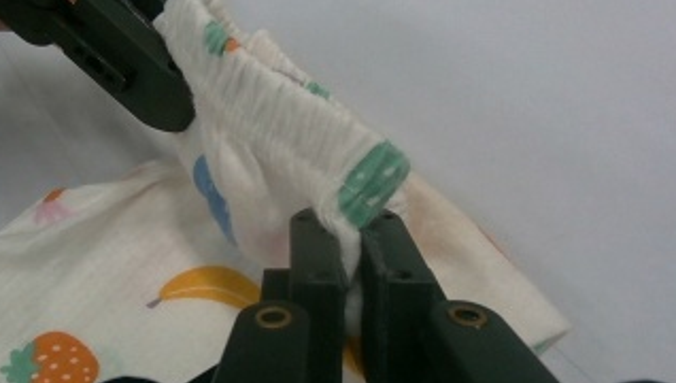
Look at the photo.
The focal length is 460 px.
Q1. Which is the closer of the two, the fabric at (275, 143) or pixel (69, 213)?
A1. the fabric at (275, 143)

Q2. In this picture, how far from the camera is the garment at (62, 313) (mm)? No need to be exact. Spell it out.
A2. one hundred fifty-seven millimetres

Q3. Tell me how far it is between the garment at (62, 313) and the fabric at (275, 143). Give it in mm. No need to be exact. Spell it out.
A3. one hundred twenty millimetres

Q4. distance from camera to pixel (211, 79) (mm)? No need to be exact. Spell it out.
A4. ninety-seven millimetres

Q5. camera to pixel (375, 120) distance pls
Give it in mm. No need to be exact. Spell it out.
A5. two hundred two millimetres

Q6. I need the actual distance from pixel (52, 315) to pixel (3, 330), not the on-screen one. Give it in mm. No need to be exact. Spell it out.
A6. seventeen millimetres

Q7. Are the camera and pixel (3, 330) separated by more than 60 millimetres?
A7. yes

Q8. closer one? pixel (186, 13) / pixel (52, 315)
A8. pixel (186, 13)

